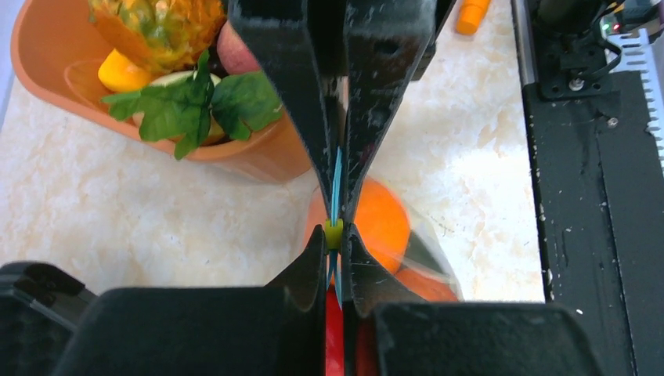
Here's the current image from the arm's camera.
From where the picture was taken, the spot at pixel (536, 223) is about 0.347 m away.
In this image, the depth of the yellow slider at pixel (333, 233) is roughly 0.133 m.
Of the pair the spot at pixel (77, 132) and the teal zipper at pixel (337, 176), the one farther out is the spot at pixel (77, 132).
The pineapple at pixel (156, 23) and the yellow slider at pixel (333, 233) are 0.238 m apart.
